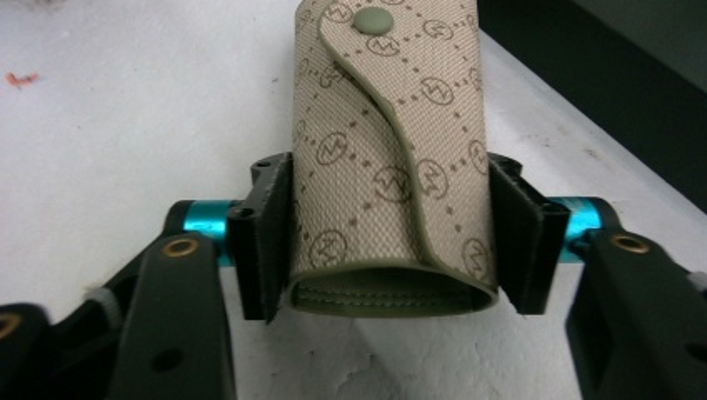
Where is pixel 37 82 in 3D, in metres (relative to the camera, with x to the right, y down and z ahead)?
(-0.115, -0.043, 0.132)

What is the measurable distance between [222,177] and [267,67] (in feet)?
0.158

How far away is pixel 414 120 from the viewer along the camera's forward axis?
8.0 cm

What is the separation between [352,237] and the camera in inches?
2.93

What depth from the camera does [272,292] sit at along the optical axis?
0.077m

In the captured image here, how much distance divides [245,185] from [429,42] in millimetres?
68

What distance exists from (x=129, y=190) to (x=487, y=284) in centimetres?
10.8

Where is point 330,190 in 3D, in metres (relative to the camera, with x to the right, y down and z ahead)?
(-0.005, -0.002, 0.080)

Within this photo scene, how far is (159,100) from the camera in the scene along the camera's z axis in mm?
129

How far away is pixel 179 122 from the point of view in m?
0.125

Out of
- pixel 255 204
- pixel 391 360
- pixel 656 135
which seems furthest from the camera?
pixel 656 135

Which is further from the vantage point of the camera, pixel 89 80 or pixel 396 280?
pixel 89 80

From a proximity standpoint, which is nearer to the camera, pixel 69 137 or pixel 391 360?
pixel 391 360

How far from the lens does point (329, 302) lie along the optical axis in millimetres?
91

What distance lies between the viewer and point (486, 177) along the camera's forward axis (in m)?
0.086

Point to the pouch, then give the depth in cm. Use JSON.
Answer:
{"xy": [392, 157], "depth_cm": 7.8}

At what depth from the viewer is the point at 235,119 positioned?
0.126 metres

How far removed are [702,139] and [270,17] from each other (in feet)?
0.504
